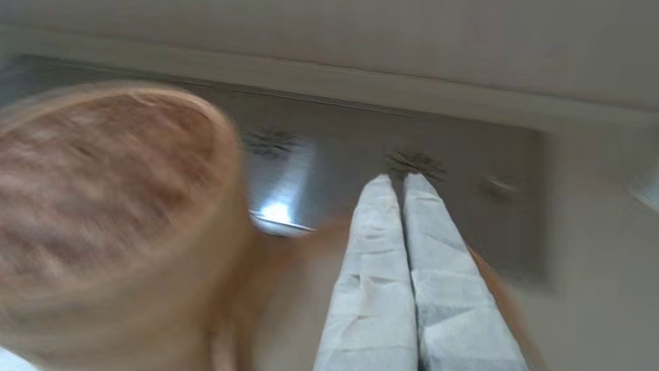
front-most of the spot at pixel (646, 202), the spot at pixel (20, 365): spot at pixel (20, 365)
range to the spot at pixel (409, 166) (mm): 709
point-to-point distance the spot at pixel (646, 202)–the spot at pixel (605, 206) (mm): 63
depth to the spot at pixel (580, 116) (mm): 754
